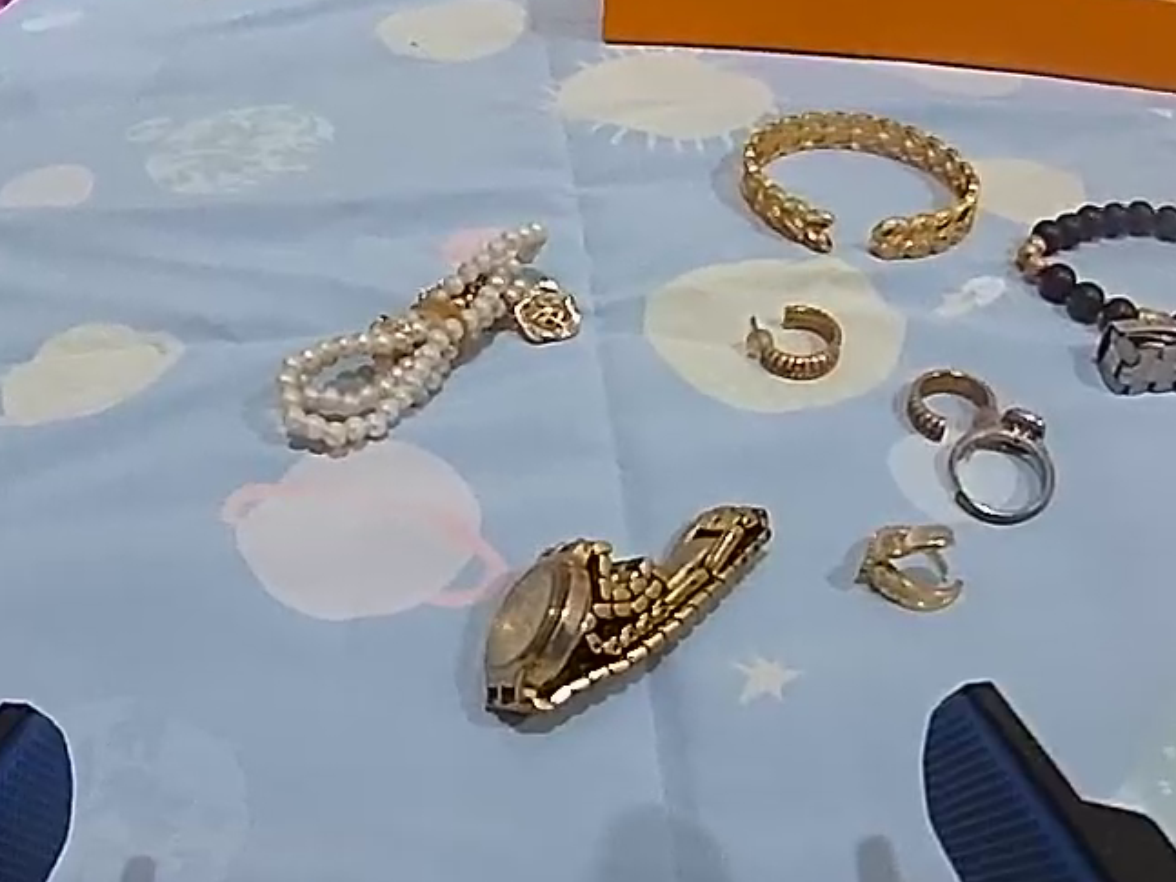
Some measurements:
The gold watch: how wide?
2.1 cm
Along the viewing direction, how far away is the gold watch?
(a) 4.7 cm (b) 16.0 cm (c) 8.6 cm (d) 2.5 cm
b
